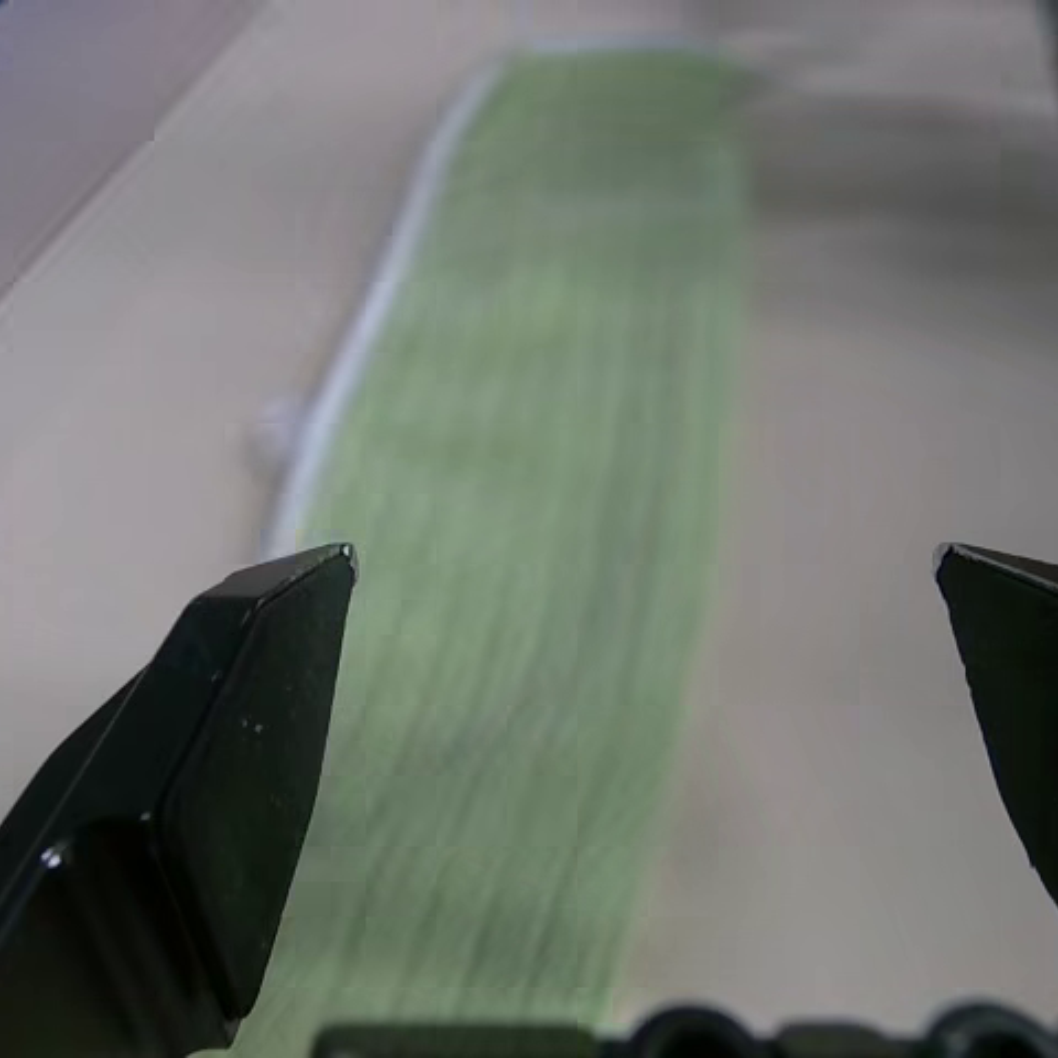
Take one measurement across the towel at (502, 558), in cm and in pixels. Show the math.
Actual size ≈ 11.1 cm
Endpoints: (275, 530), (708, 584)
Size in pixels = √((708 − 275)² + (584 − 530)²) = 436 px
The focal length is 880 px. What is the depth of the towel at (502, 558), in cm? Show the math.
Distance = focal length × actual size ÷ size in pixels = 880 × 11.1 ÷ 436 = 22.4 cm
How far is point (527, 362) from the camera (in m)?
0.26
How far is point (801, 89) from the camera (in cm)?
36.2
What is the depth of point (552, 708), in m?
0.19
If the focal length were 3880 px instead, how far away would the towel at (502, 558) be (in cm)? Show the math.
Distance = focal length × actual size ÷ size in pixels = 3880 × 11.1 ÷ 436 = 98.8 cm
